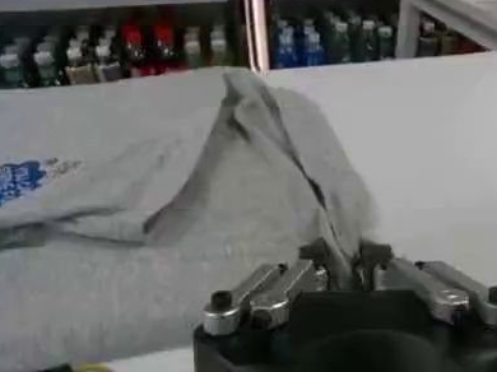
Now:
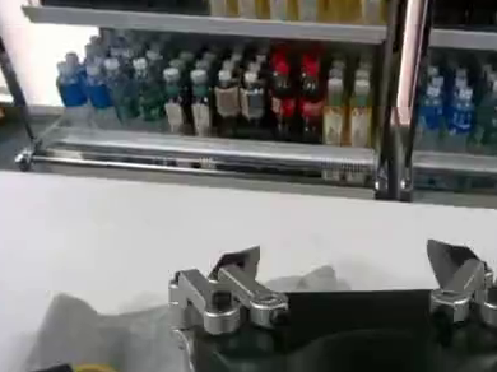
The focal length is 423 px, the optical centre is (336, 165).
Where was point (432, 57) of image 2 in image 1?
[280, 13]
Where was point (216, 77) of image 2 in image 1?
[63, 56]
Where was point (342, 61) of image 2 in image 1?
[195, 26]
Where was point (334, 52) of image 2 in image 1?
[186, 23]
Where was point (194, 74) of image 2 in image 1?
[37, 56]
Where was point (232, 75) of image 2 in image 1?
[82, 53]
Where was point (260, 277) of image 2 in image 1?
[144, 125]
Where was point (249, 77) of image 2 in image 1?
[100, 51]
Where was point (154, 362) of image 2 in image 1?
[68, 178]
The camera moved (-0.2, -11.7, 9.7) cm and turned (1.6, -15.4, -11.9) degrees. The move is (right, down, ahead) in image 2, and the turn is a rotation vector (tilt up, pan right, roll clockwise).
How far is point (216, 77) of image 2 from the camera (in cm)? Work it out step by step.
Match in image 1: (63, 56)
Lens distortion: small
Without the rotation = (63, 56) rotated by (-1.6, 15.4, 11.9) degrees = (226, 44)
Disparity in y = 44 − 77 = -33 px
Pixels from centre = 44 − 165 = -121 px
Depth = (focal length × move down − pixels from centre × move ahead) / disparity = (423 × (-11.7) − (-121) × 9.7) / (-33) = (-4949.1 − (-1173.7)) / (-33) = -3775.4 / (-33) = 114.4 cm
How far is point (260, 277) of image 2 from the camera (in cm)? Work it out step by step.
Match in image 1: (144, 125)
Lens distortion: small
Without the rotation = (144, 125) rotated by (-1.6, 15.4, 11.9) degrees = (278, 115)
Disparity in y = 115 − 277 = -162 px
Pixels from centre = 115 − 165 = -50 px
Depth = (focal length × move down − pixels from centre × move ahead) / disparity = (423 × (-11.7) − (-50) × 9.7) / (-162) = (-4949.1 − (-485)) / (-162) = -4464.1 / (-162) = 27.6 cm
